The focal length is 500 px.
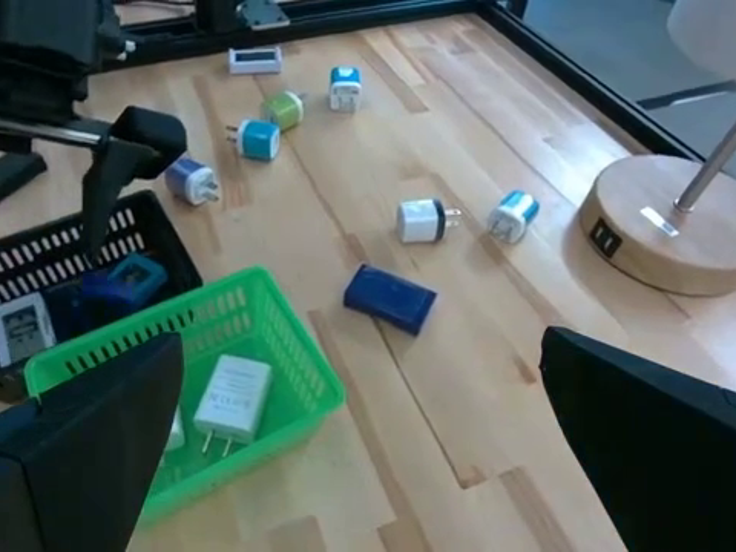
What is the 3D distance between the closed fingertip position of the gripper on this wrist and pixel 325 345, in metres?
0.253

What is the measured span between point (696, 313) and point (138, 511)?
0.438 m

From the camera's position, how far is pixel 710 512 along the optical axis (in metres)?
0.071

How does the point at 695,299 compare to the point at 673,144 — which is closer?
the point at 695,299

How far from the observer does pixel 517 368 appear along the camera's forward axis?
36.2 centimetres

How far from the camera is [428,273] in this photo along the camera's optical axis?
1.345 ft

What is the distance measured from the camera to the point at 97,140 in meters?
0.295

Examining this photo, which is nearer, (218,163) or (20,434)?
(20,434)

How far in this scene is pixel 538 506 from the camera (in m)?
0.303

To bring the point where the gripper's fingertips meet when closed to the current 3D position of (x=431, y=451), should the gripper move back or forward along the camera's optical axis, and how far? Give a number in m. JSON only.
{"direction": "forward", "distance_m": 0.208}

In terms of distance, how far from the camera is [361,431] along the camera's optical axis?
12.67 inches

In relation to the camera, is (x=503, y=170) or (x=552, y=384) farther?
(x=503, y=170)

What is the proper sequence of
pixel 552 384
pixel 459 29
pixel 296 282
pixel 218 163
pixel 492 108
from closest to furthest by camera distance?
pixel 552 384
pixel 296 282
pixel 218 163
pixel 492 108
pixel 459 29

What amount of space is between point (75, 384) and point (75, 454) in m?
0.014

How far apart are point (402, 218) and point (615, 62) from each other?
8.139ft

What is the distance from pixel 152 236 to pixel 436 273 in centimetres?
22.6

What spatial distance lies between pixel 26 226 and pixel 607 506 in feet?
1.528

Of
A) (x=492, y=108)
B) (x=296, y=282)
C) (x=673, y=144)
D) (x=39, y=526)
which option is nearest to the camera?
(x=39, y=526)

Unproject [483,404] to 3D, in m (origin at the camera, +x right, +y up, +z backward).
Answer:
(0.077, -0.086, -0.342)

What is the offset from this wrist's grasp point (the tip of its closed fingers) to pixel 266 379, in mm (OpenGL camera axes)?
(-65, -47, -200)

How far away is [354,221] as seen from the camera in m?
0.440

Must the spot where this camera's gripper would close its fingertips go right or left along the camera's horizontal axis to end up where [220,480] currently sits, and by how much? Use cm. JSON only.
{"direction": "left", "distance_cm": 8.2}

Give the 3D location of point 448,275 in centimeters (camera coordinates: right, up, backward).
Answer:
(6.4, 0.1, -41.1)

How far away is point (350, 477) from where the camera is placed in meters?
0.303

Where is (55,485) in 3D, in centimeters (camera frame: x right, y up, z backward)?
(-4.0, -2.7, -6.1)

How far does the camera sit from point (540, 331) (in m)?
0.383

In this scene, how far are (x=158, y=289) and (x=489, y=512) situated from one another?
0.271 metres
